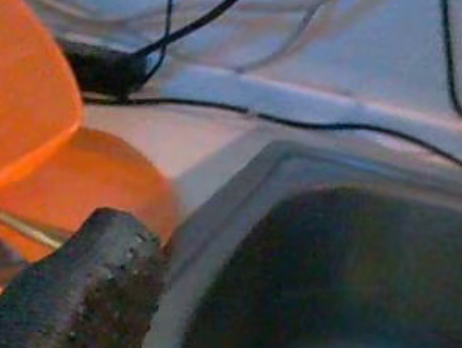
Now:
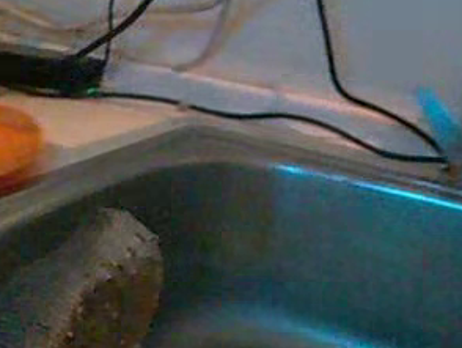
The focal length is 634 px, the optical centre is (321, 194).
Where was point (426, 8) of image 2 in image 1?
out of view
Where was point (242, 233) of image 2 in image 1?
[354, 268]
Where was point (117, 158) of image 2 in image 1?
[234, 192]
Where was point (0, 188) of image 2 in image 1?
hidden
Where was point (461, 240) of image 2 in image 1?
out of view
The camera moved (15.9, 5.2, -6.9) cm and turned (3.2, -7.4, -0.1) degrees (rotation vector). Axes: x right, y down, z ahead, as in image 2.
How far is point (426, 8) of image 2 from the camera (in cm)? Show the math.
Same point in image 1: out of view, so can't triangulate
Depth ≈ 55.7 cm
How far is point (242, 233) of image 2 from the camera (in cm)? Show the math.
Same point in image 1: (354, 268)
Lens distortion: small
Corrected for the turn = (354, 268) rotated by (-3.2, 7.4, 0.1) degrees = (438, 306)
Parallax in x = 438 - 242 = 196 px
Pixels from centre = 438 - 321 = 117 px
Depth = (focal length · move right - pixels from centre · move ahead) / parallax = (634 · 15.9 - 117 · (-6.9)) / 196 = (10080.6 - (-807.3)) / 196 = 10887.9 / 196 = 55.6 cm
